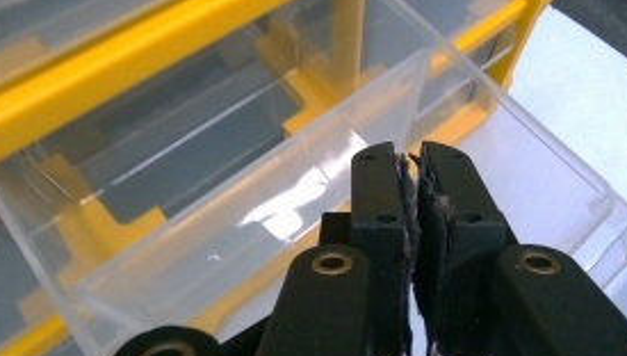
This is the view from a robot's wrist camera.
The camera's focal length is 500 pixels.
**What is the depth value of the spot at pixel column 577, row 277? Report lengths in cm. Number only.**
6.8

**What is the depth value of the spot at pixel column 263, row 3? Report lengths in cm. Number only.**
13.8

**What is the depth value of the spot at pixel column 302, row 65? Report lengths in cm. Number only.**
23.2

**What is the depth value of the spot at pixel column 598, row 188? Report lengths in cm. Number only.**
12.0

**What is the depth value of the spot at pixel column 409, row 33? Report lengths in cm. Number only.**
15.0

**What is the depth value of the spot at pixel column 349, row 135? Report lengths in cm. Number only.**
15.1

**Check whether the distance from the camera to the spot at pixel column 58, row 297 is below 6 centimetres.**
No

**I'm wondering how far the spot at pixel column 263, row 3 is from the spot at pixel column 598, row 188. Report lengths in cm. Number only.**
10.2

